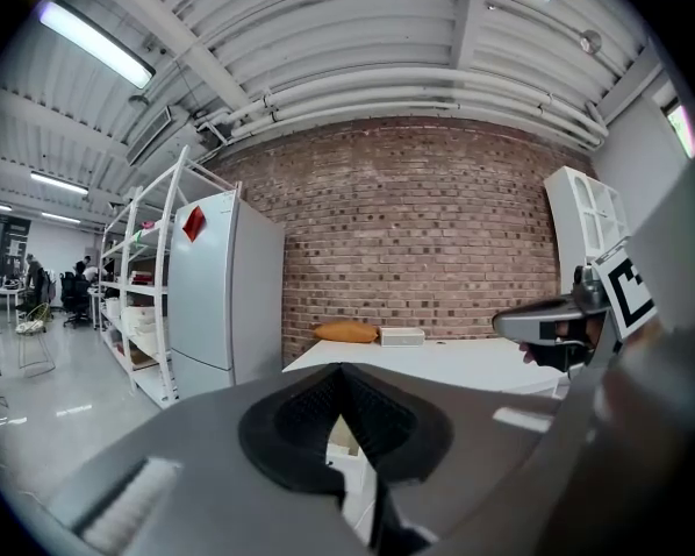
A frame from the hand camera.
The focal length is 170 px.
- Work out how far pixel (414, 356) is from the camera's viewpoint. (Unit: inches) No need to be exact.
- 32 in
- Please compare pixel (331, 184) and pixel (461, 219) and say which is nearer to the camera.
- pixel (461, 219)
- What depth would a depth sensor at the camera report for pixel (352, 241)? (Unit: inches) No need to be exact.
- 48 in
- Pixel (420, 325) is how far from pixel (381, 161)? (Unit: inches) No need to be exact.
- 49 in
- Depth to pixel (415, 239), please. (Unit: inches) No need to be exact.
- 45 in
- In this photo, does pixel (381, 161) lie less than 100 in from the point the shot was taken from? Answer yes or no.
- yes
